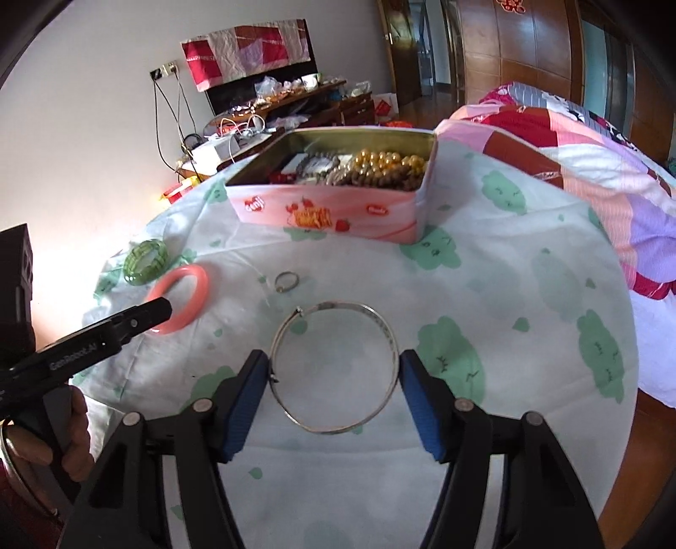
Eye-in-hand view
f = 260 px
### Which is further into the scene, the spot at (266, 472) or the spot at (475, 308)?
spot at (475, 308)

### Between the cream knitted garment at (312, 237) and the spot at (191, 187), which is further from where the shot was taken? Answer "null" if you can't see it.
null

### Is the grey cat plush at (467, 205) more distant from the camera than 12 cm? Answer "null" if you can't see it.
null

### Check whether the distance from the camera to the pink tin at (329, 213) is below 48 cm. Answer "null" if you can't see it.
Yep.

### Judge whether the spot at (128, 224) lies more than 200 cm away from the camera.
Nope.

